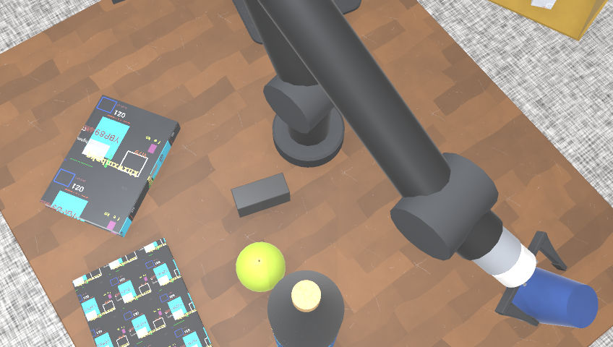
Compute the norm of the vector from the book at pixel 111,165 to the bottle at pixel 306,310. Reply in plain English.
The distance from the book at pixel 111,165 to the bottle at pixel 306,310 is 50.3 cm.
How far are the box at pixel 261,194 and the cup at pixel 557,300 from each other? Reply in plain English.
From the box at pixel 261,194 to the cup at pixel 557,300 it is 44.6 cm.
I want to know how far the book at pixel 111,165 is from the camera. Reply in plain English.
The z-distance from the camera to the book at pixel 111,165 is 99.5 cm.
